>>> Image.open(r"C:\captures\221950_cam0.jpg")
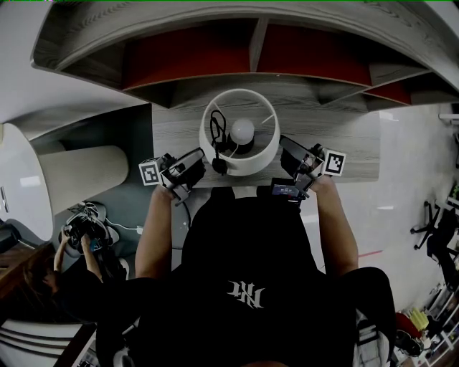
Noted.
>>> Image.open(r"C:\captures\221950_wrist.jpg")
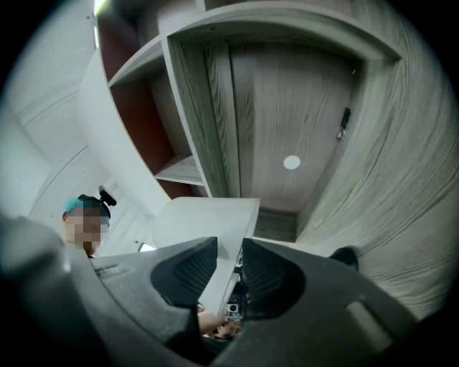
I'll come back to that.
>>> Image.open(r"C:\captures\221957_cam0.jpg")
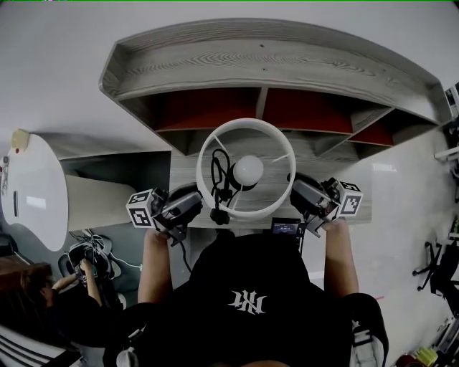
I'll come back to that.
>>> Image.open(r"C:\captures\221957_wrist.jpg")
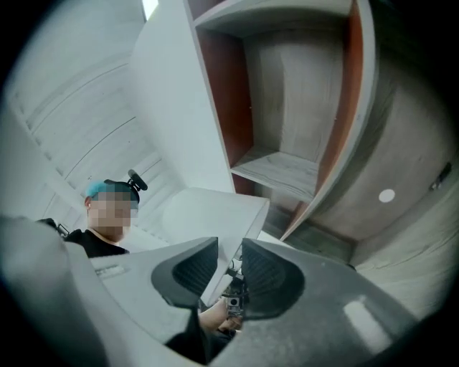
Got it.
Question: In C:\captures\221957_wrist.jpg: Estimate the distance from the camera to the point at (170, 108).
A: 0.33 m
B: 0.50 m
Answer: B

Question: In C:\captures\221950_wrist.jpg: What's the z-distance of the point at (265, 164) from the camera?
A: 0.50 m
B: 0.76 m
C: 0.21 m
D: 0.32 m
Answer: D

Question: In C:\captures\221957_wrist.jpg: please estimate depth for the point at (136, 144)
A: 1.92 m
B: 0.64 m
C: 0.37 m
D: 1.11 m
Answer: D

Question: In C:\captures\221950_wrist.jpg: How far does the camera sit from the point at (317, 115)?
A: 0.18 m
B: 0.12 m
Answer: A

